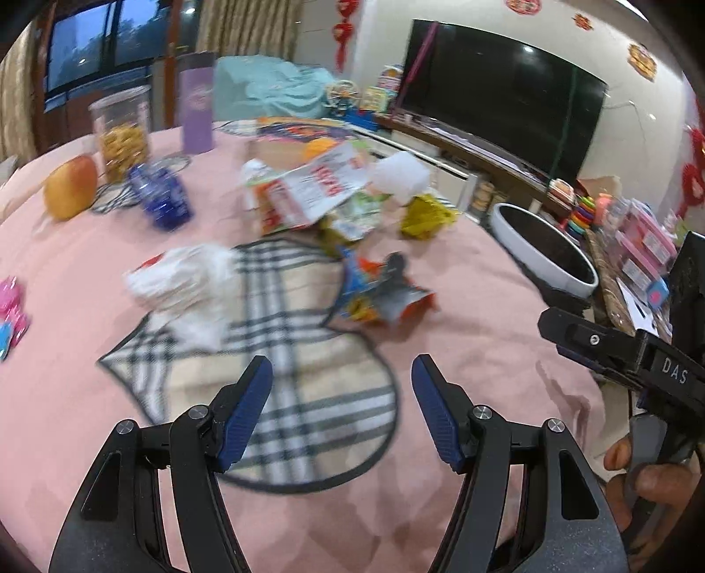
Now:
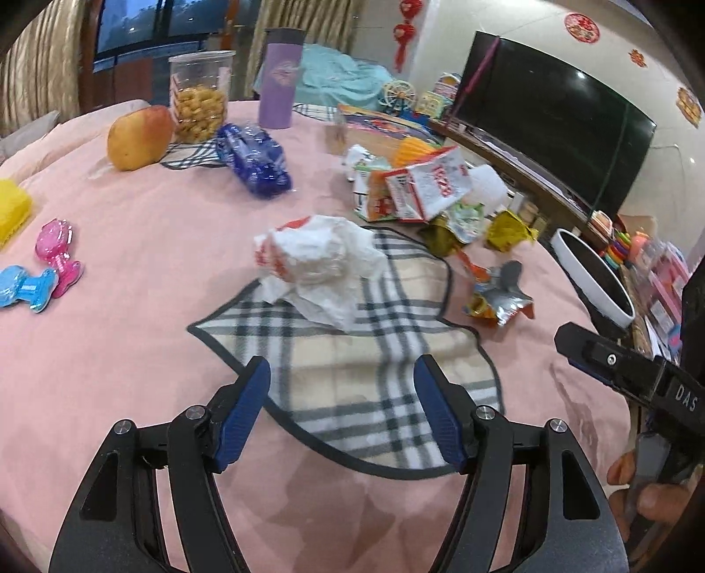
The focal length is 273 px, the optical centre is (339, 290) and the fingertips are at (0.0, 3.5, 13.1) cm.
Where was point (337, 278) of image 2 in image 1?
[201, 302]
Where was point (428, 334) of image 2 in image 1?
[304, 345]
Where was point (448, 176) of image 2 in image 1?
[336, 173]
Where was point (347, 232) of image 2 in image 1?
[205, 259]
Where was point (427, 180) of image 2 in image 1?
[307, 184]
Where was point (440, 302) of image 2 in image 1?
[327, 308]
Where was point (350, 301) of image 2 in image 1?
[217, 323]
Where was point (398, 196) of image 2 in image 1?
[280, 205]
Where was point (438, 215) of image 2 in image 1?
[323, 217]
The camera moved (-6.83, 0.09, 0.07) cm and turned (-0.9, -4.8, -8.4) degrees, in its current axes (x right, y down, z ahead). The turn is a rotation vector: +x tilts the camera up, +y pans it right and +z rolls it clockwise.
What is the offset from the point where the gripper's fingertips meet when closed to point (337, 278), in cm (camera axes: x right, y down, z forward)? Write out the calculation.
Same point in image 1: (201, 302)
Lens distortion: too large to triangulate
Depth ≈ 14.9 cm
Right of the camera = (x − centre x) × depth ÷ focal length = (337 − 339) × 14.9 ÷ 273 = -0.1 cm
Down from the camera = (y − centre y) × depth ÷ focal length = (278 − 290) × 14.9 ÷ 273 = -0.7 cm
From the fingertips = (right, down, depth) − fingertips = (-0.1, -0.7, 14.9) − (0.0, 3.5, 13.1) = (-0.1, -4.2, 1.8) cm
If I closed now, would that point be between the fingertips? no
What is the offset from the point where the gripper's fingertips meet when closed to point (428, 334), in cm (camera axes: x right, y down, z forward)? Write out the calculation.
Same point in image 1: (304, 345)
Lens distortion: small
With the camera's turn undone = (304, 345) rotated by (0.9, 4.8, 8.4) degrees = (320, 336)
Parallax in x = 320 − 428 = -108 px
Pixels from centre = 320 − 339 = -19 px
Depth = (focal length × move right − pixels from centre × move ahead) ÷ parallax = (273 × (-6.83) − (-19) × 0.07) ÷ (-108) = (-1864.59 − (-1.33)) ÷ (-108) = -1863.26 ÷ (-108) = 17.3 cm
Right of the camera ≈ 5.9 cm
Down from the camera ≈ 2.9 cm
From the fingertips = (right, down, depth) − fingertips = (5.9, 2.9, 17.3) − (0.0, 3.5, 13.1) = (5.9, -0.6, 4.2) cm
If I closed now, would that point be between the fingertips? no
